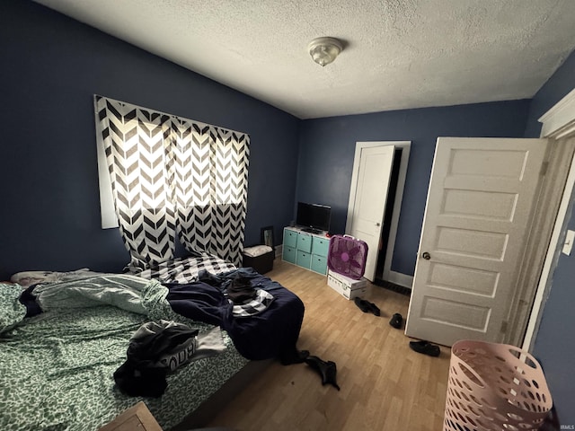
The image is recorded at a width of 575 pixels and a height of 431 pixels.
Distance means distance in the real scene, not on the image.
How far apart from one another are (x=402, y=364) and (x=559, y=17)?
246 cm

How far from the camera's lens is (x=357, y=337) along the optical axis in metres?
2.10

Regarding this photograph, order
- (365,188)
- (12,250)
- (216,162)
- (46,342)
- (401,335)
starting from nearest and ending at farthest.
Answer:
1. (46,342)
2. (12,250)
3. (401,335)
4. (216,162)
5. (365,188)

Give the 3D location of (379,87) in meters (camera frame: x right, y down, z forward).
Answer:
(0.98, -1.37, 2.36)

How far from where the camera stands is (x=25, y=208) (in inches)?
62.6

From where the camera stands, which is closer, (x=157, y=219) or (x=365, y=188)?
(x=157, y=219)

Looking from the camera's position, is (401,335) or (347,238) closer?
(401,335)

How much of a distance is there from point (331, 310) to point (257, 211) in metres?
1.76

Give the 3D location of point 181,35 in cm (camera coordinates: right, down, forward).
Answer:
(-82, -138, 169)

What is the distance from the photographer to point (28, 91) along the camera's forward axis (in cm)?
152

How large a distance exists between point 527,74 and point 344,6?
1.76 meters

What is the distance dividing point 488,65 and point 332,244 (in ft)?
7.53

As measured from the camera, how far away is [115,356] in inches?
45.1

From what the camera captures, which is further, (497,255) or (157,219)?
(157,219)

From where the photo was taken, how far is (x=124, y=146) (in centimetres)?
195

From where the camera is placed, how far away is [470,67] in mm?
1828

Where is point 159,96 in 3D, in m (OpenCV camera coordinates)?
(-1.25, -1.16, 2.14)

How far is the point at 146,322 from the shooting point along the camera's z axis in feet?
4.45

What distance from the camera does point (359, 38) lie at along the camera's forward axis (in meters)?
1.55

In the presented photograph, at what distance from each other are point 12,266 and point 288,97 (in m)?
3.05

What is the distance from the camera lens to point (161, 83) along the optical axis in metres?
2.13

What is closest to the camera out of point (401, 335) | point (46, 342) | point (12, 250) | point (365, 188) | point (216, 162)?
point (46, 342)

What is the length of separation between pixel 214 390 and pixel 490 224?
2310 mm
